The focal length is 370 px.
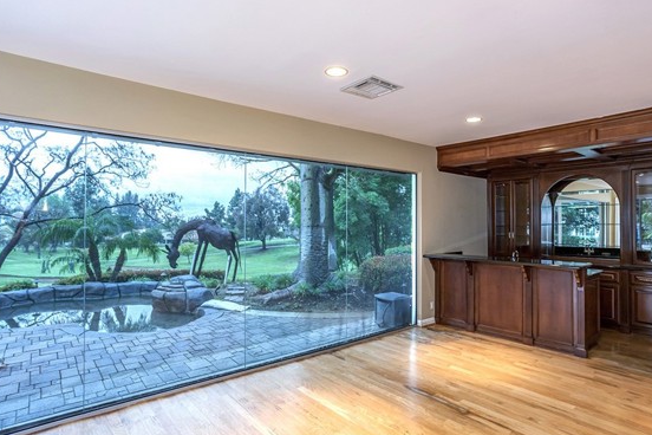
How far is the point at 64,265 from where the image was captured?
9.34ft

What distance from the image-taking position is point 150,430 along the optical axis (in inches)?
102

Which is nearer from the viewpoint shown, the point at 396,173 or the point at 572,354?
the point at 572,354

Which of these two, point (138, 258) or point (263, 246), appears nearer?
point (138, 258)

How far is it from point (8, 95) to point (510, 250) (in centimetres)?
629

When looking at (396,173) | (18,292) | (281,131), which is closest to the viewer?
(18,292)

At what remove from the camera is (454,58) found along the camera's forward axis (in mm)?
2446

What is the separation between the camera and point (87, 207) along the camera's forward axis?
292cm

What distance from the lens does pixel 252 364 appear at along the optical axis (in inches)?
146

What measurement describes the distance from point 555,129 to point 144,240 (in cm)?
433

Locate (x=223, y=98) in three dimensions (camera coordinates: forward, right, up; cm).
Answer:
(331, -89, 104)

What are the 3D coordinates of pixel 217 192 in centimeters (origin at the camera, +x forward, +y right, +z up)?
(357, -102, 24)

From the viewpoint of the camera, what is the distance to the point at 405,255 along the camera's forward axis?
5.16 meters

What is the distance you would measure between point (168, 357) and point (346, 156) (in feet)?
8.93

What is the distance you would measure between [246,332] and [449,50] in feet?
10.1

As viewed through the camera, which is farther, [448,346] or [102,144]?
[448,346]

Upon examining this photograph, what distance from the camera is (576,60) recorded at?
245cm

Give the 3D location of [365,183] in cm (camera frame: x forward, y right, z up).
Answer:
(474, 51, 43)

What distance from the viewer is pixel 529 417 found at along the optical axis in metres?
2.64

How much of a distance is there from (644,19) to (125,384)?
427 centimetres

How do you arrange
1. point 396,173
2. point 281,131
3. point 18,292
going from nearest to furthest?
point 18,292
point 281,131
point 396,173

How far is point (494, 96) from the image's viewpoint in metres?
3.14

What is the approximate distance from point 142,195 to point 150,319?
1070mm
